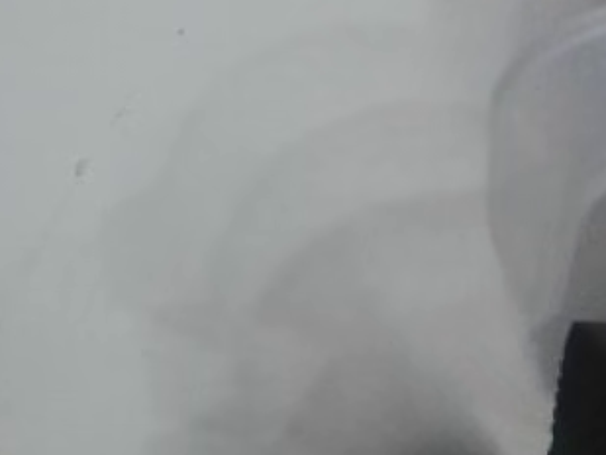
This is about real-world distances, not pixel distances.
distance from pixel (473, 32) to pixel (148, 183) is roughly 7.5 cm
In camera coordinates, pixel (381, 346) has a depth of 17.5 cm.
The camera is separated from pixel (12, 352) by 18.6 cm.
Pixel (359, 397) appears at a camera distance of 17.0 cm.
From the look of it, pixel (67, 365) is 18.3 cm from the camera.
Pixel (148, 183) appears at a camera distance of 20.4 cm.
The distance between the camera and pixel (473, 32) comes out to 21.3 cm.
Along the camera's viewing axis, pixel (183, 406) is 17.5 cm out.
